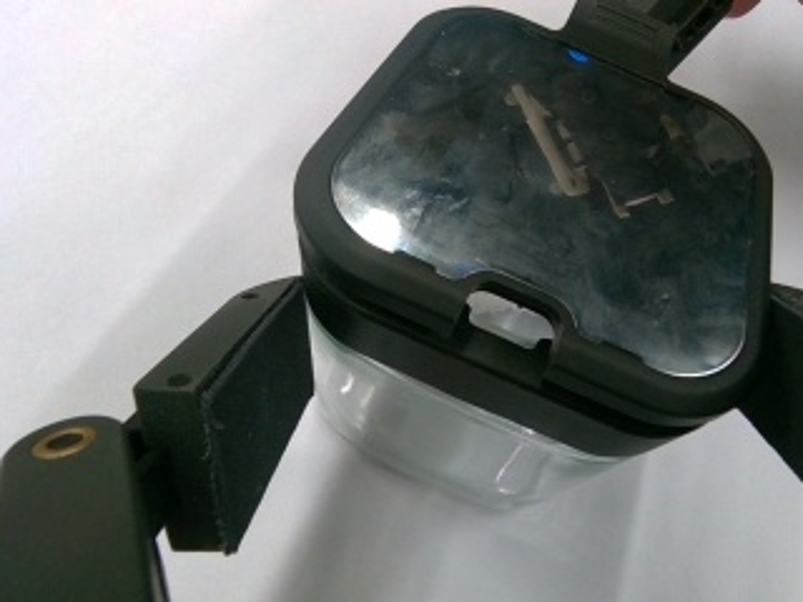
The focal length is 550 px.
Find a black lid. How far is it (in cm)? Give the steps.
Pixel: (520, 171)
Edges: (332, 128), (763, 292)
Size in pixels = sqrt((763 - 332)^2 + (292 - 128)^2) = 461 px
Physical size: about 7.5 cm
Depth = focal length * physical size / size in pixels = 550 * 7.5 / 461 = 8.9 cm
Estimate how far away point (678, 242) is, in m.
0.10
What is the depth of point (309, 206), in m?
0.08
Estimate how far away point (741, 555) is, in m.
0.15
